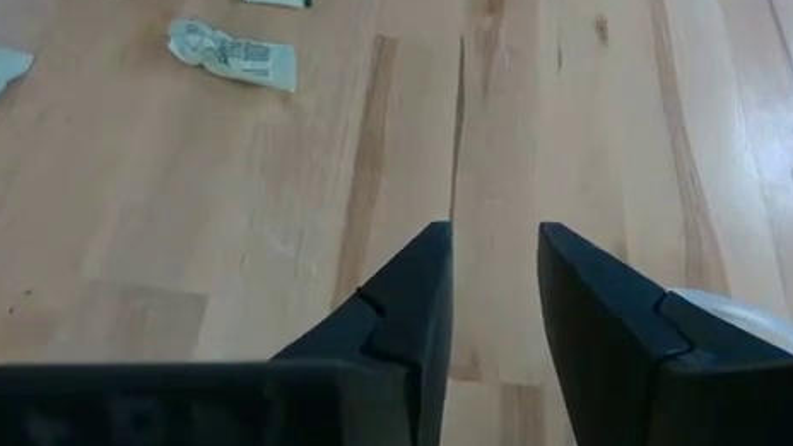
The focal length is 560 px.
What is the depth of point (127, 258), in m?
0.20
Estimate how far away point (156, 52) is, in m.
0.23
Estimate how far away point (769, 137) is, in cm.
32.2
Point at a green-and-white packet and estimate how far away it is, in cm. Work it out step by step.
Position in the image: (240, 58)
Edge pixels: (170, 38), (294, 71)
Span in pixels = sqrt((294 - 170)**2 + (71 - 38)**2) = 128 px
True span ~ 5.1 cm
Distance = focal length * true span / span in pixels = 560 * 5.1 / 128 = 22.3 cm
